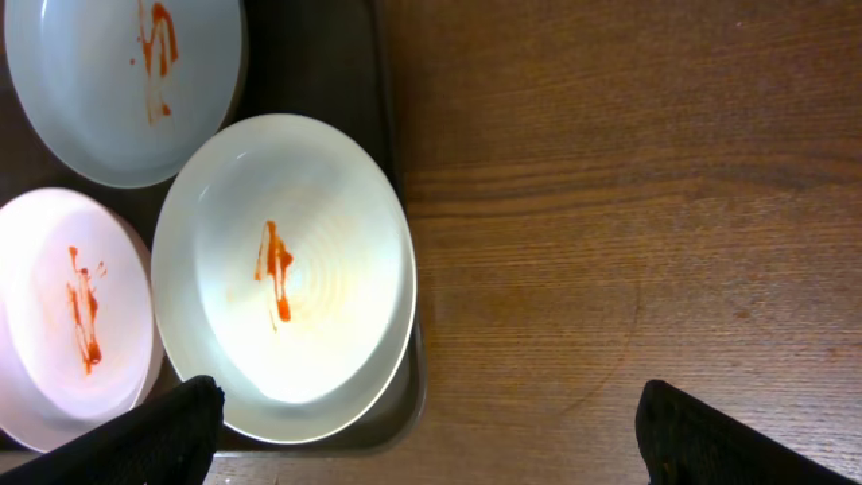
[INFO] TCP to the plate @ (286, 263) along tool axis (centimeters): 16
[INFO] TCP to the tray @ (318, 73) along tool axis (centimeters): 22
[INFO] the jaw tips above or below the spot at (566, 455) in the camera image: above
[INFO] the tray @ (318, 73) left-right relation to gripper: left
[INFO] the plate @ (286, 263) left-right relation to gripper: left
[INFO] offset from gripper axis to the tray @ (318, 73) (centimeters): 7 left, 5 up
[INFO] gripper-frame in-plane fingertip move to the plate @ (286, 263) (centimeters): 9 left, 5 down
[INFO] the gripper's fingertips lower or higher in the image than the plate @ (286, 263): lower
